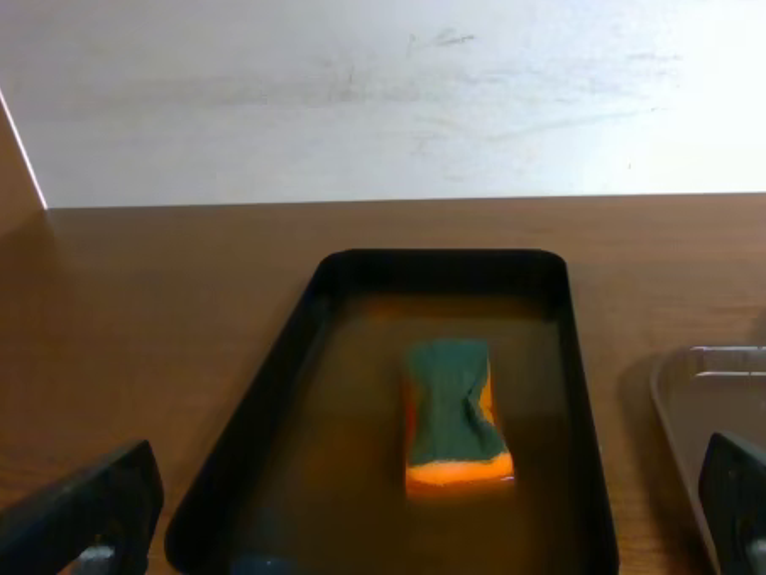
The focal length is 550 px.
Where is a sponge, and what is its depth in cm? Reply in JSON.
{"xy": [457, 449], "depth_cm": 28.3}
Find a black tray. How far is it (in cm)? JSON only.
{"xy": [295, 506], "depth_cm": 28.2}
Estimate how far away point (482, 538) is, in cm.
26.2
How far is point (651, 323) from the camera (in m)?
0.404
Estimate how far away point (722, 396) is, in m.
0.332
